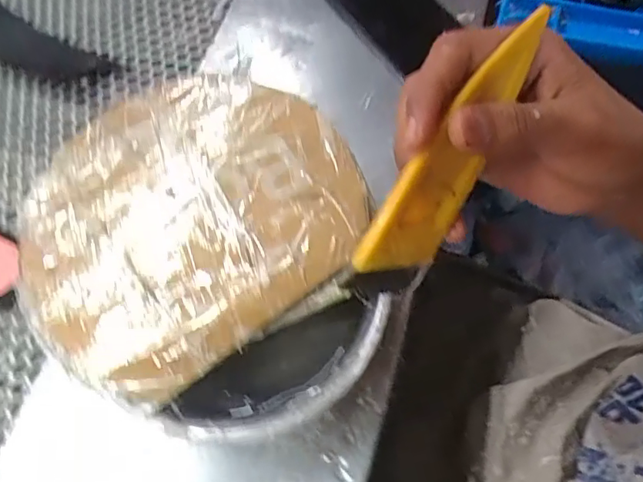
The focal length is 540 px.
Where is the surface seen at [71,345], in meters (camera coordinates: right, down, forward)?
(-0.150, 0.063, 0.322)

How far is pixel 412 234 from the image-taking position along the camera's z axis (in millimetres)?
227

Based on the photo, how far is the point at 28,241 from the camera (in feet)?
1.163

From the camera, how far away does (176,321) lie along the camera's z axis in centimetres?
31.9

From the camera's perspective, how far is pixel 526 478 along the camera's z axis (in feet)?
1.339

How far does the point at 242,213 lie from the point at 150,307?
0.081 m

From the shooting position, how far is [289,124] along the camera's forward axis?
37.4cm

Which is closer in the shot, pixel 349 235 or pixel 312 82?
pixel 349 235

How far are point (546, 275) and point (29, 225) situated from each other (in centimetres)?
98.3

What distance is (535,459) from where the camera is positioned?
415 mm

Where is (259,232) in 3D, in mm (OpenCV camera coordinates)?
(-39, -6, 339)

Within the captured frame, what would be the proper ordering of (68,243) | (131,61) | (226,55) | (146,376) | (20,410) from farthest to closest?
(131,61), (226,55), (20,410), (68,243), (146,376)

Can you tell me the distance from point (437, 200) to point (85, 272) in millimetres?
232

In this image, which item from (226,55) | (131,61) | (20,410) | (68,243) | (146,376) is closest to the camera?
(146,376)

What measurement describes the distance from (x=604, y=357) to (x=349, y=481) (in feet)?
0.833

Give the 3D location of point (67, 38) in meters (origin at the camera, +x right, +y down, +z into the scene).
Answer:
(-0.260, -0.208, 0.555)

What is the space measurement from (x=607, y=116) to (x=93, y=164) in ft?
1.028

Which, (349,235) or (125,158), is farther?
(125,158)

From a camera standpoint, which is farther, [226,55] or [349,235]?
[226,55]

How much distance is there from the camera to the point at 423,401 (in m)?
0.494

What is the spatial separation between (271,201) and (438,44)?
16.2 centimetres

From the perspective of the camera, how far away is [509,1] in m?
0.504

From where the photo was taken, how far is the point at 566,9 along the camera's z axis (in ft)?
1.629
